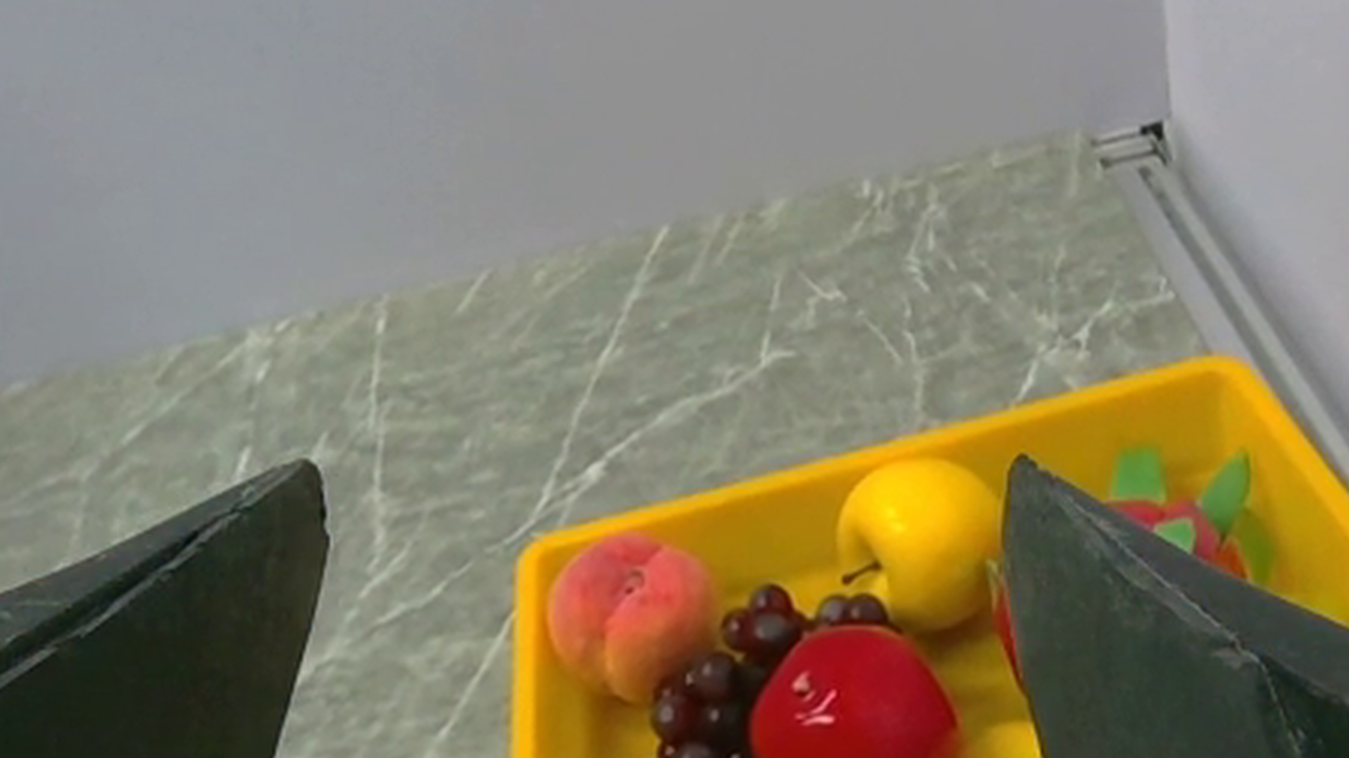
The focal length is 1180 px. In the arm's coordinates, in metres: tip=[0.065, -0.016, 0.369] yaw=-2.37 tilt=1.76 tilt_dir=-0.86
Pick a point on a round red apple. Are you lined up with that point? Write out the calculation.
Round red apple: at (858, 732)
Going straight down, the gripper lands: below the image
Error right in the image ≈ -0.015 m
Error up in the image ≈ 0.138 m
Image right, in the arm's axes = (cos(yaw), sin(yaw)) = (cos(-2.37), sin(-2.37)) = (-0.717, -0.697)
Image up, in the arm's axes = (-sin(yaw), cos(yaw)) = (0.697, -0.717)
Move = error right × image right + error up × image up = -0.015 × (-0.717, -0.697) + 0.138 × (0.697, -0.717) = (0.107, -0.088) m
Target = tip + move = (0.065, -0.016) + (0.107, -0.088) = (0.172, -0.104) m
Length of the move = √(0.107² + (-0.088)²) = 0.139 m
Lined up (within 0.02 m)? 0.139 ≥ 0.02, so no
